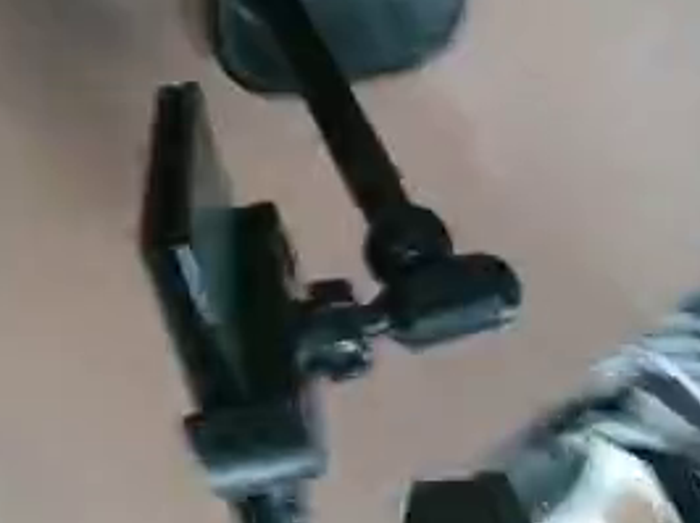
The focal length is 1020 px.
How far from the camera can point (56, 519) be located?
647mm

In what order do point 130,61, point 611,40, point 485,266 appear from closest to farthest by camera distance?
point 485,266 → point 130,61 → point 611,40

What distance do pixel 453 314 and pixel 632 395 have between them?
3.379ft

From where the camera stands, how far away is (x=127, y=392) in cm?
59.5

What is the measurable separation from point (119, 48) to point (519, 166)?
24.6 centimetres

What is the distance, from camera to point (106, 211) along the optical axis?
50.5cm

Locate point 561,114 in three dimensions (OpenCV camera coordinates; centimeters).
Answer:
(11.6, -8.3, 57.2)

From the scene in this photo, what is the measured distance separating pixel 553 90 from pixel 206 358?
0.361 metres

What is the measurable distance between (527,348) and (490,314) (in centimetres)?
42.1

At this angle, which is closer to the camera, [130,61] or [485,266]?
[485,266]

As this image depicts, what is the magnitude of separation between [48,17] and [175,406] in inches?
10.73

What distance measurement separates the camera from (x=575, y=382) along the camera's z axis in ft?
2.441

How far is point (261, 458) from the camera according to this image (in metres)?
0.251

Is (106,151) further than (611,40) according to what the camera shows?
No

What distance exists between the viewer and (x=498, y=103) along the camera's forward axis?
0.551 meters

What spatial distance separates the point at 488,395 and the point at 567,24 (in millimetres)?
285

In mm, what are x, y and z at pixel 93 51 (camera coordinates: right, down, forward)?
(-116, -95, 445)

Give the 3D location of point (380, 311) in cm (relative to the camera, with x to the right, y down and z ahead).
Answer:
(0.8, 1.3, 28.5)

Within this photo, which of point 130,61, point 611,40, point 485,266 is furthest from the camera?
point 611,40

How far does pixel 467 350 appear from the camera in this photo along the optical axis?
26.79 inches

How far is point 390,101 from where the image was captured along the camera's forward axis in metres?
0.524

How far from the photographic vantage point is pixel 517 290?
291 mm
